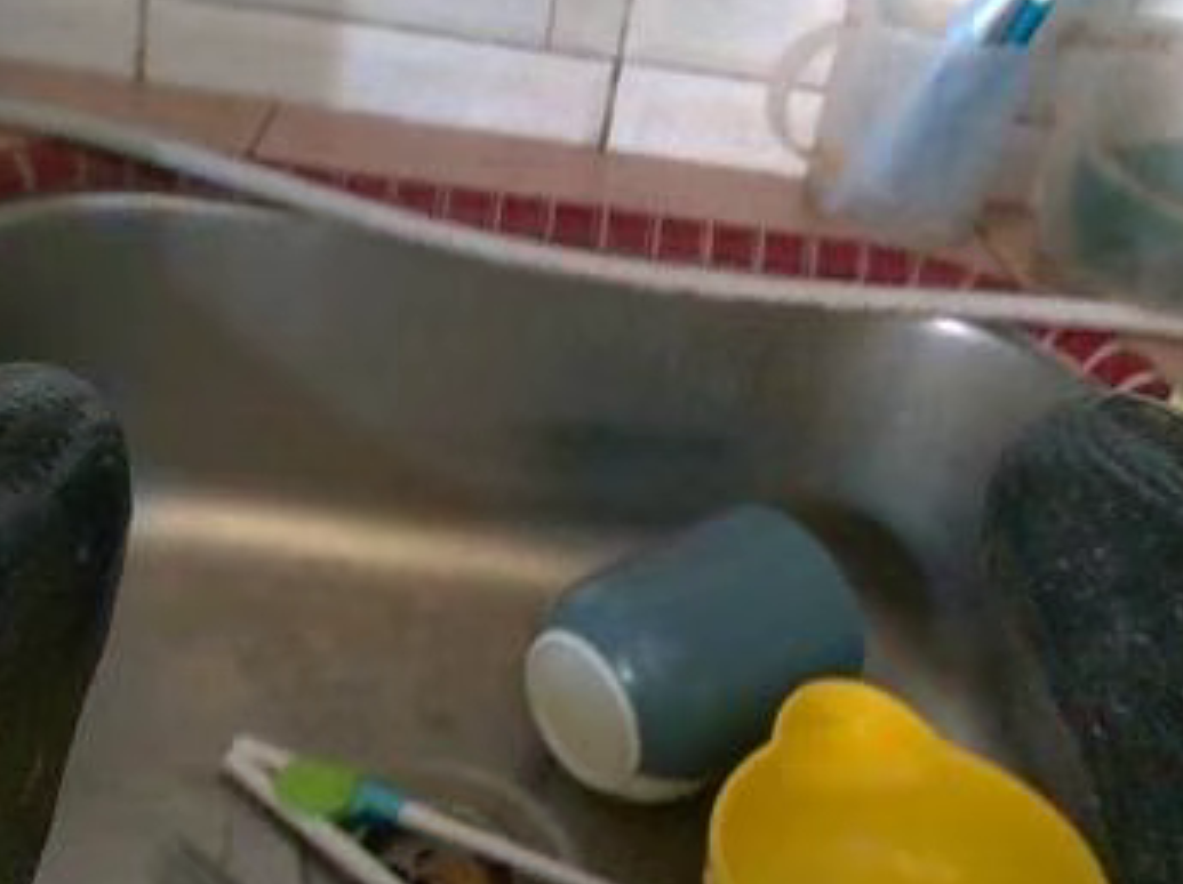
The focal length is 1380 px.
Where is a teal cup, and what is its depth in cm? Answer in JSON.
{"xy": [663, 666], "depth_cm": 43.8}
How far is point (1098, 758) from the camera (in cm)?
8.7
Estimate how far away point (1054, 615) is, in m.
0.094
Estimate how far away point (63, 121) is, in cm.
49.1
